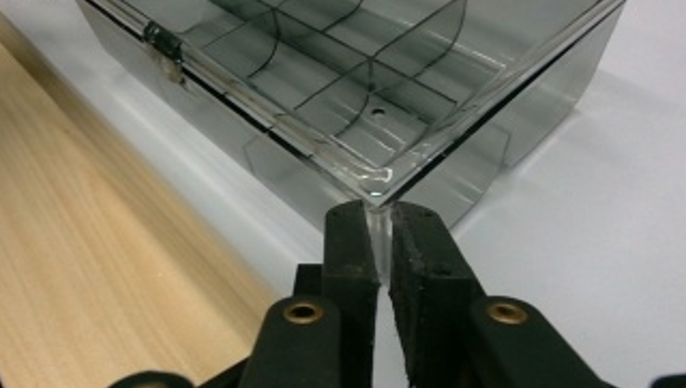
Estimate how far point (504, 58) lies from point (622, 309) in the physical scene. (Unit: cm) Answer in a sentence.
Measured point to point, point (622, 309) and point (504, 58) are 11.7 cm apart.

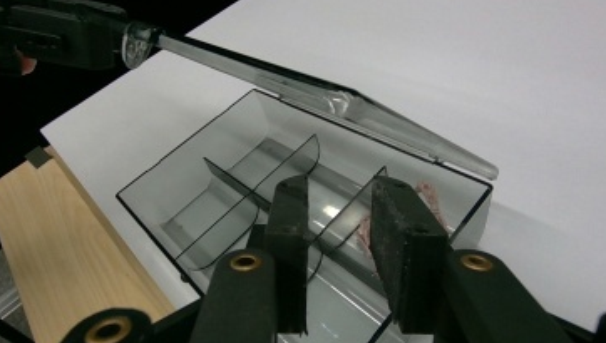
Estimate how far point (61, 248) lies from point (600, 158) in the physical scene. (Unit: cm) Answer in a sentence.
Measured point to point, point (600, 158) and point (61, 248) are 40.1 cm apart.

